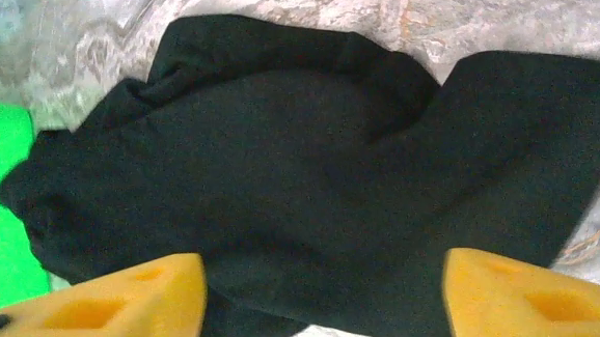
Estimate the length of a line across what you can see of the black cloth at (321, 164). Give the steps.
Real size: about 21.5 cm
Edge pixels: (301, 329), (338, 33)
Apparent size = sqrt((338 - 301)^2 + (329 - 33)^2) = 298 px
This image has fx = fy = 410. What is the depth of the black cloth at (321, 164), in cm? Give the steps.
Depth = focal length * real size / apparent size = 410 * 21.5 / 298 = 29.6 cm
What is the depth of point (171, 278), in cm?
7.7
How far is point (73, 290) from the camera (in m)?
0.073
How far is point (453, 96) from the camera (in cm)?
21.4
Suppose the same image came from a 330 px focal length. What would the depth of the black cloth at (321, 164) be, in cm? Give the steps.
Depth = focal length * real size / apparent size = 330 * 21.5 / 298 = 23.8 cm
